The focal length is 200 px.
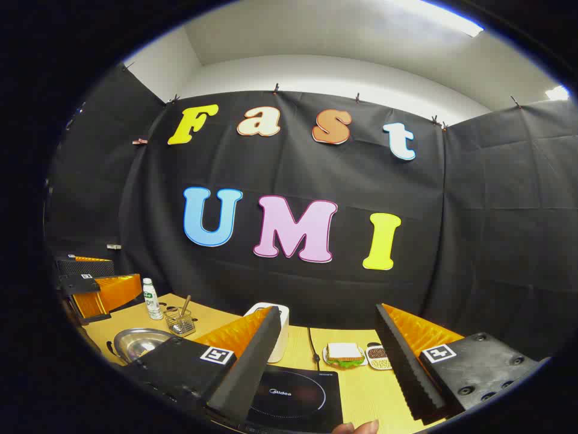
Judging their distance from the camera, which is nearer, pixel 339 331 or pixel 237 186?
pixel 339 331

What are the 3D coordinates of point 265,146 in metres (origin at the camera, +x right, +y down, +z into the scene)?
(-0.146, -0.437, 1.015)

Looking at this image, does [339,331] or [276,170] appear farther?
[276,170]

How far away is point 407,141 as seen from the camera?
99.9 cm

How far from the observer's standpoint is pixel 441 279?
811mm

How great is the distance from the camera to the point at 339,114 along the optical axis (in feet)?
3.37

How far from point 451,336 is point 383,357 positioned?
62.1cm

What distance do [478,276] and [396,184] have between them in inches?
30.12

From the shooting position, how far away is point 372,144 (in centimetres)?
99.9

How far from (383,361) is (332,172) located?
0.98 metres

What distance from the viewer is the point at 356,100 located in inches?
41.72

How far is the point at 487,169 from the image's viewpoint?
62.0 cm

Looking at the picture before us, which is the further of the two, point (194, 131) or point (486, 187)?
point (194, 131)

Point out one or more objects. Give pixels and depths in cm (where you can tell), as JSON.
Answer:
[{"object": "small dish", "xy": [379, 356], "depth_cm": 43.8}, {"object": "sandwich plate", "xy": [344, 354], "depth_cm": 44.8}, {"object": "wire basket", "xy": [180, 322]}, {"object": "pot", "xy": [135, 342]}, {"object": "small bottle", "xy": [151, 298]}, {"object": "cooktop", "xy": [296, 395]}]

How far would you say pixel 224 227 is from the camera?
0.97m

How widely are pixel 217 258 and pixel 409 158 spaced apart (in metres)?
1.28

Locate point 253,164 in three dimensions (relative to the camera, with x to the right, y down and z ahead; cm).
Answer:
(-19.8, -31.7, 100.4)

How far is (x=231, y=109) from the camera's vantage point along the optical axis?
3.495 feet
